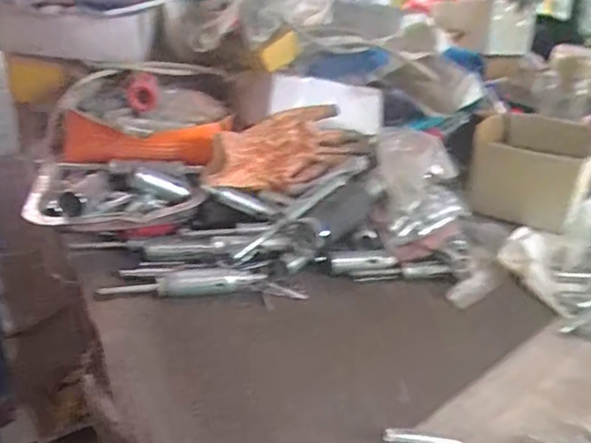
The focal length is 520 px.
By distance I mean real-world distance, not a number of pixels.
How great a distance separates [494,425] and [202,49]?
0.525 metres

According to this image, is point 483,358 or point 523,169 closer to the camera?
point 483,358

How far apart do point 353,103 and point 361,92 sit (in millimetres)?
18

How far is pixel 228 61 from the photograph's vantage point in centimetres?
70.1

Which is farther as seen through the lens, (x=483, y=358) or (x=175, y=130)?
(x=175, y=130)

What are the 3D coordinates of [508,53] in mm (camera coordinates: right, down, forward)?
(425, -335, 1041)

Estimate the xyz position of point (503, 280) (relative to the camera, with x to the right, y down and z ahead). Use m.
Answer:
(0.226, 0.064, 0.567)

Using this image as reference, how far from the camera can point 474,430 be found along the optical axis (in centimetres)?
39.6

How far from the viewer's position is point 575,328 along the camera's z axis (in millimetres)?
498

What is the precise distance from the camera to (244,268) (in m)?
0.526

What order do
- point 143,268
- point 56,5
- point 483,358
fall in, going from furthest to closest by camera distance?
point 56,5, point 143,268, point 483,358

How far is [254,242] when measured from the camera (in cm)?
52.4

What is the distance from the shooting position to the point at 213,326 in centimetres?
46.6

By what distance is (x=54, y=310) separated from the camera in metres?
1.240

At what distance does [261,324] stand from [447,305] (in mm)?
196

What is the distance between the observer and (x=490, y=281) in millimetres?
558

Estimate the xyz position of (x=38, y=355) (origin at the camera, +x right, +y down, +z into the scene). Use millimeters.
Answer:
(-644, 335, 1308)

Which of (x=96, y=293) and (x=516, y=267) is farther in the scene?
(x=516, y=267)

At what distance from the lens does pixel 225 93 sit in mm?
699

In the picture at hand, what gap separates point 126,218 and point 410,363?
0.315m

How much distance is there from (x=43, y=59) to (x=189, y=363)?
0.489 meters

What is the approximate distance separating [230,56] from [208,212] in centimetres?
24.9

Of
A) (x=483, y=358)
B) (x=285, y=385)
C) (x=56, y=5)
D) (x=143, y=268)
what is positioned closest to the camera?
(x=285, y=385)
